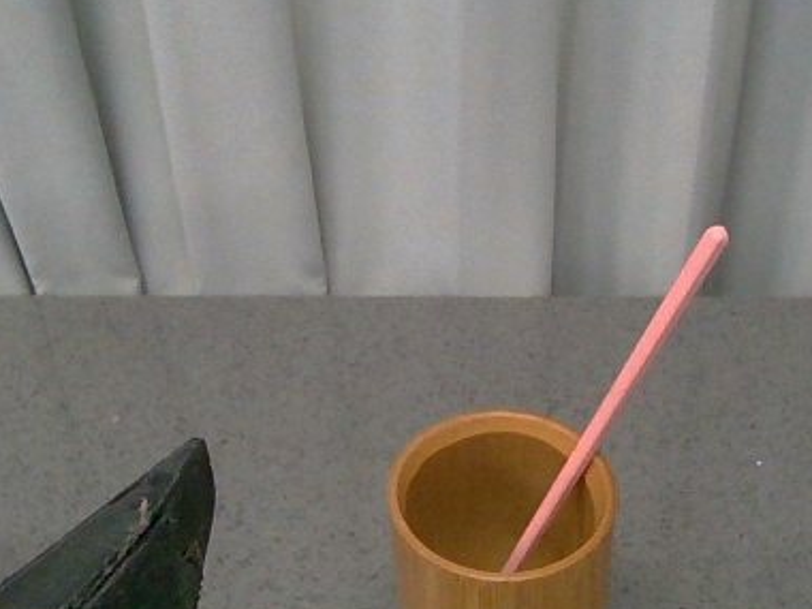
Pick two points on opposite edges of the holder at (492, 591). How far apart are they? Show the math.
True size ≈ 7.2 cm
Edges: (400, 591), (607, 591)
Size in the image = 607 - 400 = 207 px
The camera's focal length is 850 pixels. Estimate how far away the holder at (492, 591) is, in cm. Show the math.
Depth = focal length × true size / size in the image = 850 × 7.2 / 207 = 29.6 cm
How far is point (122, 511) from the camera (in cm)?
8.3
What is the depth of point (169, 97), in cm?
54.3
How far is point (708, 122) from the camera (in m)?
0.577
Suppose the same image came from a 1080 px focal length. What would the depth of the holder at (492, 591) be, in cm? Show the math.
Depth = focal length × true size / size in the image = 1080 × 7.2 / 207 = 37.6 cm
